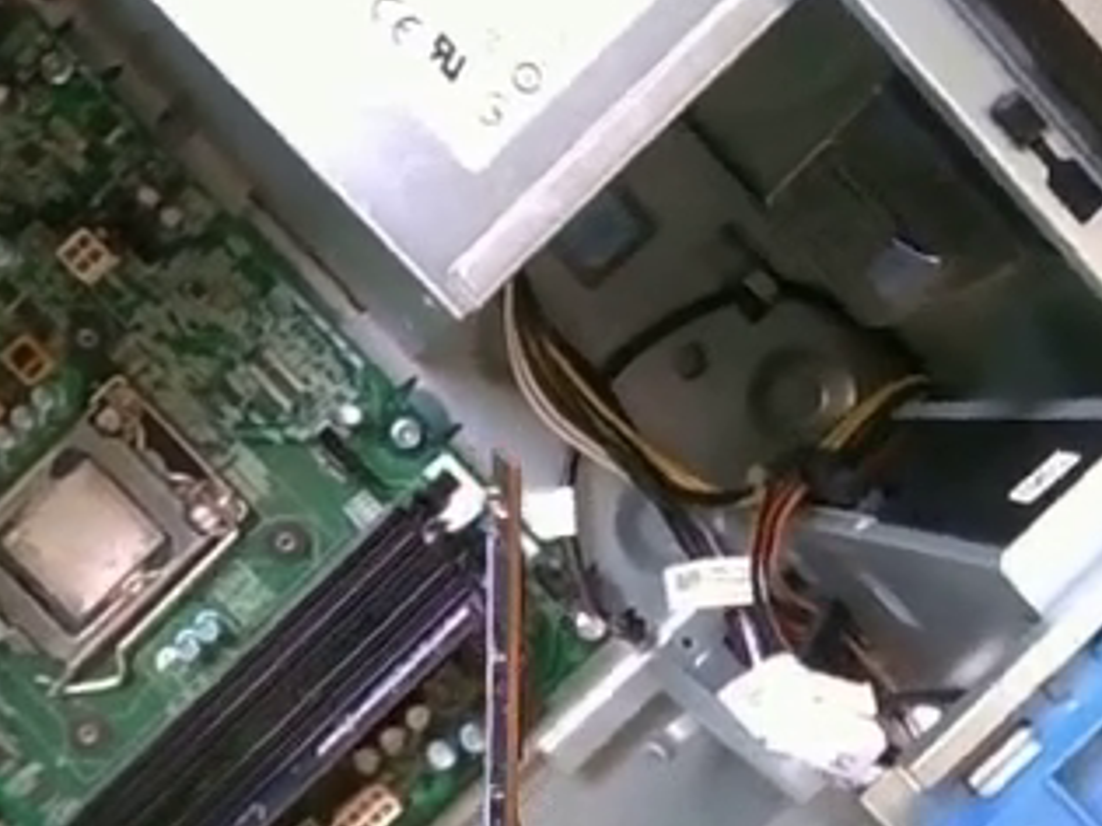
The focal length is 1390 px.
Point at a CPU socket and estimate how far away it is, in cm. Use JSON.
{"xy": [103, 533], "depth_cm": 36.6}
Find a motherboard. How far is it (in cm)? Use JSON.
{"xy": [5, 593], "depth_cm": 36.6}
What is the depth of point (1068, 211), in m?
0.220
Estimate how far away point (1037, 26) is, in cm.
21.3
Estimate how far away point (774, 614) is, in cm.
36.4
